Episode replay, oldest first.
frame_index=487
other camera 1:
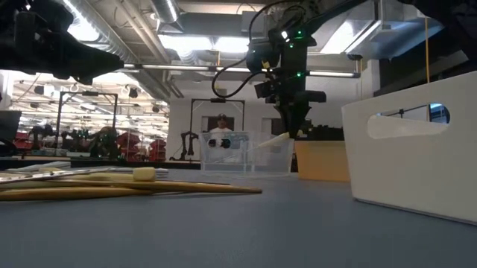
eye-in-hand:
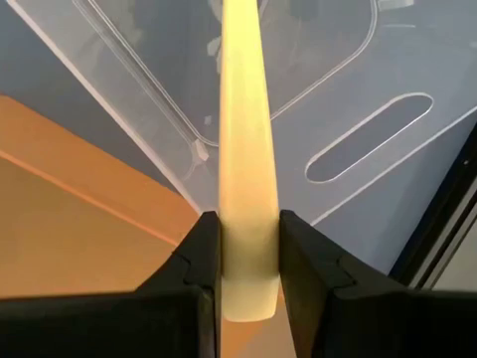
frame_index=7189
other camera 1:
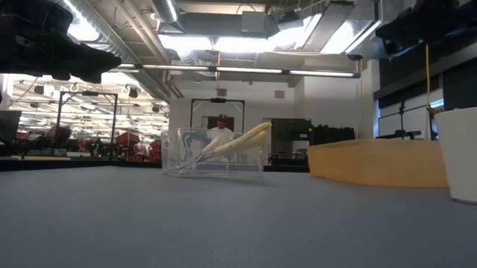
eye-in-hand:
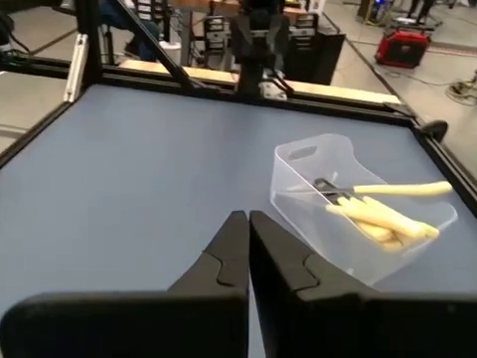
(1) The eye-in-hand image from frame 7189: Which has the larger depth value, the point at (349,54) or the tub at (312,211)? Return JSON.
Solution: {"value": "point at (349,54)"}
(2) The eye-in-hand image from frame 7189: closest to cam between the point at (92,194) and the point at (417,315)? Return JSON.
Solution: {"value": "point at (417,315)"}
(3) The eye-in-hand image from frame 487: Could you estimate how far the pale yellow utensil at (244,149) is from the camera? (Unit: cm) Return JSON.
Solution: {"value_cm": 10.0}
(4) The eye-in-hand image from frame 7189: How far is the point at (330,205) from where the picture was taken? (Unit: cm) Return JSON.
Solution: {"value_cm": 37.8}
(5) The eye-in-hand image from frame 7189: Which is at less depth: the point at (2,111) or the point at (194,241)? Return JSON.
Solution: {"value": "point at (194,241)"}
